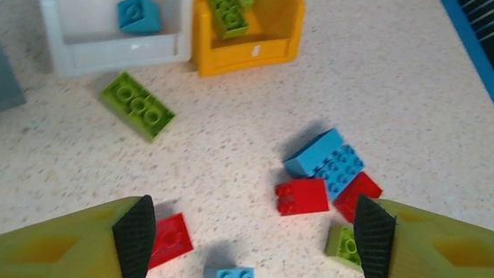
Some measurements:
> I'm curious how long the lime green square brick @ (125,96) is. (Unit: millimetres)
I make the lime green square brick @ (125,96) about 62 millimetres.
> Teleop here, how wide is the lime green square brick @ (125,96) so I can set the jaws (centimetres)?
3 centimetres, roughly.
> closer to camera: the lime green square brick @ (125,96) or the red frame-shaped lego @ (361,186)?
That would be the lime green square brick.
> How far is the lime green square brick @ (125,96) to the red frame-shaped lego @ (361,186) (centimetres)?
That's roughly 26 centimetres.
